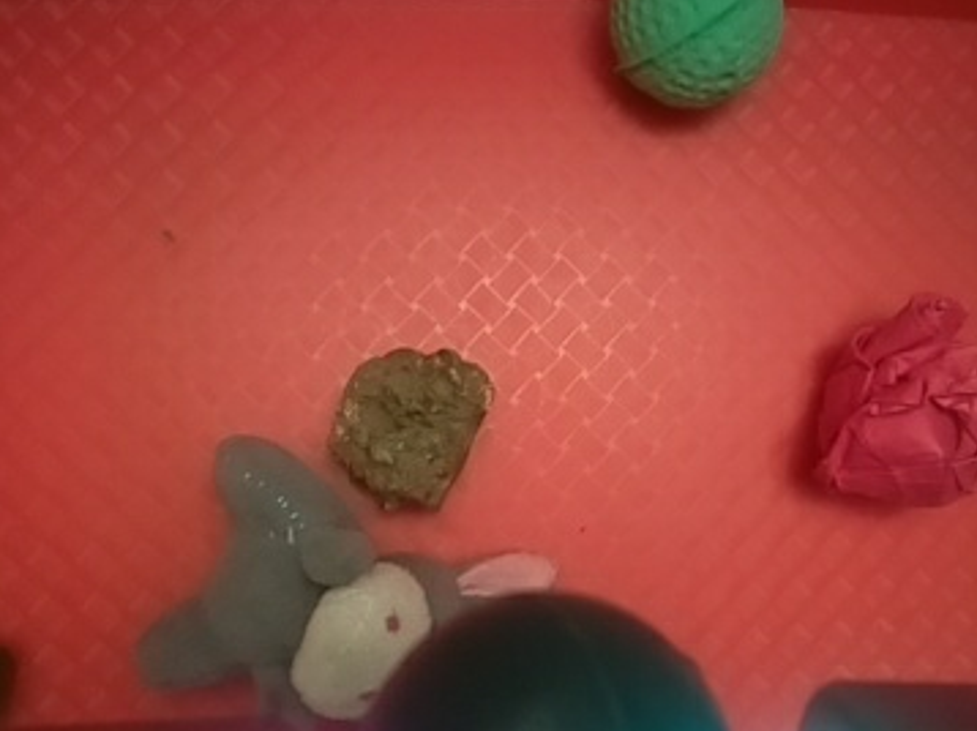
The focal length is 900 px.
### what depth is the pale green dimpled ball at
Give it in centimeters. Roughly is fine.
19

### the brownish rough chunk how wide
Give it in centimeters. Roughly is fine.
3

### How far into the scene is the brownish rough chunk, counting from the camera? Give it in centimeters. Roughly is fine.
19

### How far is the brownish rough chunk at column 413, row 421 from the pale green dimpled ball at column 691, row 12? Give it in centimeters. Roughly is fine.
10

